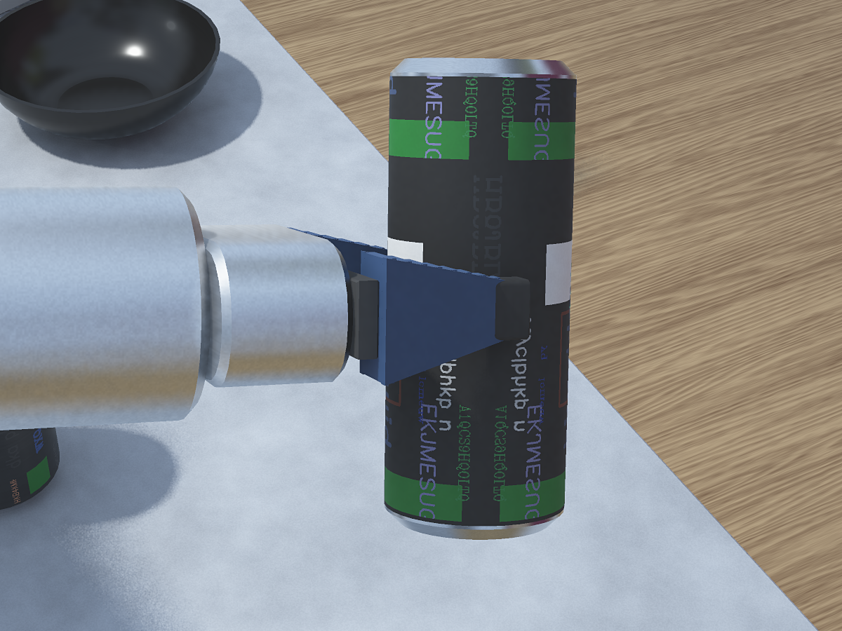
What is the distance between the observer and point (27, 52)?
43.74 inches

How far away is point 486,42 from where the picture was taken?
2.743 m

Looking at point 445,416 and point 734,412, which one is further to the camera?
point 734,412

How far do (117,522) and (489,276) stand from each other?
42.6 centimetres

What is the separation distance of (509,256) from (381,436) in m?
0.427

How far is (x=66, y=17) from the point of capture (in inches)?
44.42

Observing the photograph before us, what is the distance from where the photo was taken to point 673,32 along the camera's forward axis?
277.9 centimetres

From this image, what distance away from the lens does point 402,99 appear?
45.2cm

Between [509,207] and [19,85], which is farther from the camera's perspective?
[19,85]

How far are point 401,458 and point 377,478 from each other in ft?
1.241

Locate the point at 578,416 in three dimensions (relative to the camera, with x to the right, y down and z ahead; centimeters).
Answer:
(8.5, 5.4, 87.8)

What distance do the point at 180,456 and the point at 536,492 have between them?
42.0 cm

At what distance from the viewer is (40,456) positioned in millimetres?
809

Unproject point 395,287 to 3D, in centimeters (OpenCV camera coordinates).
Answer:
(-0.6, -0.7, 41.3)

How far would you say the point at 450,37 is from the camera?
275.3 cm

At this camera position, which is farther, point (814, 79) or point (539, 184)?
point (814, 79)

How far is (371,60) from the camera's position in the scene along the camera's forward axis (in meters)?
2.691
